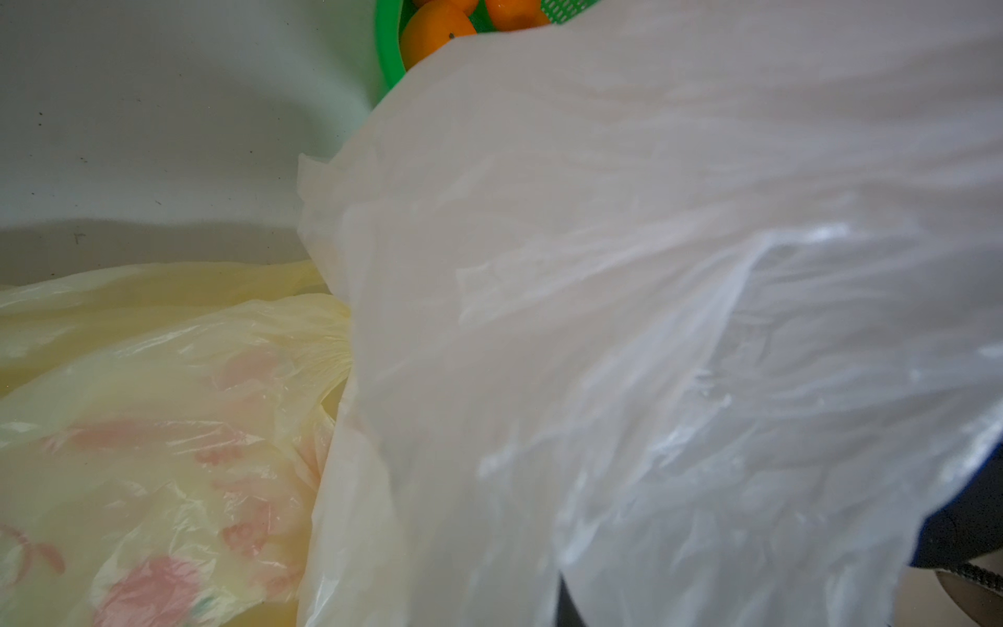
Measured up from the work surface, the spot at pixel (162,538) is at 12.3 cm.
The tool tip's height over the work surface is 23.1 cm.
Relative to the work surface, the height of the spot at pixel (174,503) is 12.3 cm.
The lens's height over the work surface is 30.8 cm.
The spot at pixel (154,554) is 12.2 cm above the work surface.
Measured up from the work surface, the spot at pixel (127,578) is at 12.0 cm.
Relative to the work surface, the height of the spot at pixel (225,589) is 12.2 cm.
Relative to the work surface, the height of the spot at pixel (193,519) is 12.4 cm.
